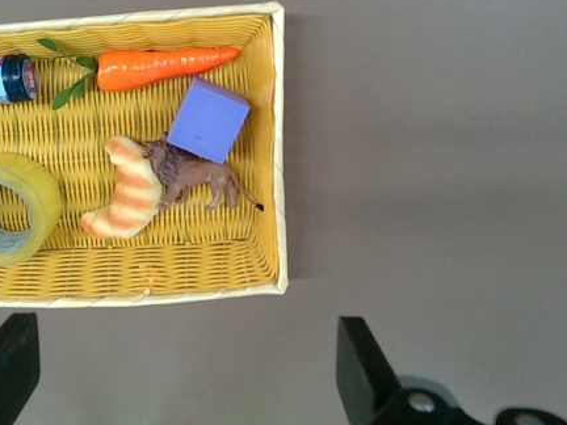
Quick one: is the small jar at pixel [3, 79] leftward of the tool tip? Return a boolean. true
How much distance separates the camera from the small jar at pixel [3, 79] in mm? 486
What's the remaining forward stroke to the brown basket at pixel [194, 253] in mm? 395
From the gripper's perspective, how far above or below its aim is the small jar at pixel [3, 79] in mm? Count down as positive. -84
